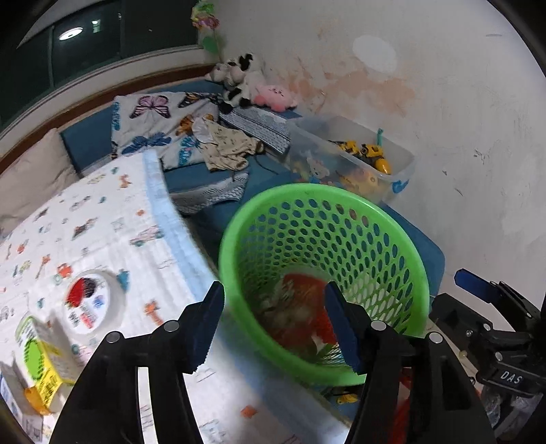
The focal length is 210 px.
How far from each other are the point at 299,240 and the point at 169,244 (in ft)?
0.741

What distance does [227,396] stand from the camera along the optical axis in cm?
13.5

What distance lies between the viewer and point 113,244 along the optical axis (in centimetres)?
22.5

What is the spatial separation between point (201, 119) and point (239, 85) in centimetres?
30.5

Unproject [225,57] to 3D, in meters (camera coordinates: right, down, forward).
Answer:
(-0.342, -1.275, 1.108)

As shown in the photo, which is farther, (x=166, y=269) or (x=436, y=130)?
(x=436, y=130)

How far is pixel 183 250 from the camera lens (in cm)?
23.0

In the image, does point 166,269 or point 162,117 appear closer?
point 166,269

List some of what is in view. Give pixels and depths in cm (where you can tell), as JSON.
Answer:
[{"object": "round white lid", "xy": [89, 301]}, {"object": "green perforated basket", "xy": [321, 205], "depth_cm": 32.7}, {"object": "red printed cup", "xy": [304, 290], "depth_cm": 38.6}, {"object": "patterned blanket", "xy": [102, 232], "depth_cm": 23.5}, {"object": "yellow-green carton", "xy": [38, 365]}]

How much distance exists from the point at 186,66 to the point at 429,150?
1.767 metres

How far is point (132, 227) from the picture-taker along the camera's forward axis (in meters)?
0.247

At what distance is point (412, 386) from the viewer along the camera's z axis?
0.163 feet

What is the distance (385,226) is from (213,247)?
0.472 m

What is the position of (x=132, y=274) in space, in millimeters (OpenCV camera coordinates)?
(-162, 49, 201)

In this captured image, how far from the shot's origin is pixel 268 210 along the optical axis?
28.7 cm

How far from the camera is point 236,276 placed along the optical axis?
19.8 centimetres

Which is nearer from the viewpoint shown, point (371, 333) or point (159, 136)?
point (371, 333)

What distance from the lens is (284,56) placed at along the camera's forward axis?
2.688 ft
